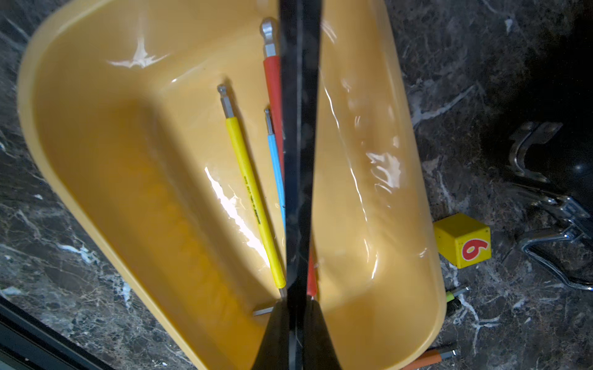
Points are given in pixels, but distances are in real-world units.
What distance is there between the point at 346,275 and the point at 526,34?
21.8 cm

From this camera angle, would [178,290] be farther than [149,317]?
No

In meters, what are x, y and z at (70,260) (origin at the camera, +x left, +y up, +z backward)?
(0.191, -0.057, -0.177)

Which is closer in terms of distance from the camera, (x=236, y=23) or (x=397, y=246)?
(x=236, y=23)

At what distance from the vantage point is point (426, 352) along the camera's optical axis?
0.233 meters

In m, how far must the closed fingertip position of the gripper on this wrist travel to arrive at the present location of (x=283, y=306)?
0.013

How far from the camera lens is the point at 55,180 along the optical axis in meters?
0.087

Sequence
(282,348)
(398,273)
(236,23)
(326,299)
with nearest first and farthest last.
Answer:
(282,348), (236,23), (398,273), (326,299)

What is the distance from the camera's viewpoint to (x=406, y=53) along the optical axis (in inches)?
5.80

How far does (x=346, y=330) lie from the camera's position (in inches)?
7.16

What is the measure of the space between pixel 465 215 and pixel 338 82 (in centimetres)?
15.3

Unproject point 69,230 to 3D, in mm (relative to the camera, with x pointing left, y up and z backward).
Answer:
(184, -32, -170)

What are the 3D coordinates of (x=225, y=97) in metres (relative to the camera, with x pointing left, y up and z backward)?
(0.045, 0.055, -0.135)

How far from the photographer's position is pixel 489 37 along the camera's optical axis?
0.147 meters

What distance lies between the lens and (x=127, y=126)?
12.0 cm

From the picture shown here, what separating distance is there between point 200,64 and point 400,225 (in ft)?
0.529

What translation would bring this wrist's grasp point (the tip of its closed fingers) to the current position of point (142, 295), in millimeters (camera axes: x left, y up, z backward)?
(80, -2, -14)

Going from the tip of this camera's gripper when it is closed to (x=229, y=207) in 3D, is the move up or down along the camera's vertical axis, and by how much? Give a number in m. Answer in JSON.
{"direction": "up", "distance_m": 0.037}

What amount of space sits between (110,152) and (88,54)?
0.043 m

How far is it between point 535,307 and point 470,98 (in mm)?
236

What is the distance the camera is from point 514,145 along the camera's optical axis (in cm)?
14.2

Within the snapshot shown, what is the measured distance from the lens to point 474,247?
0.541 ft

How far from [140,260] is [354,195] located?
147 millimetres

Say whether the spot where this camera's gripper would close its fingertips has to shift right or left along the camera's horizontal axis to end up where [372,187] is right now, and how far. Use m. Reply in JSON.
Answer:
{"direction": "right", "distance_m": 0.059}

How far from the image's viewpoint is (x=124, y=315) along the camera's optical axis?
0.197 m

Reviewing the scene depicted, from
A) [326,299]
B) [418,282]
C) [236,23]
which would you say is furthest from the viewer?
[326,299]
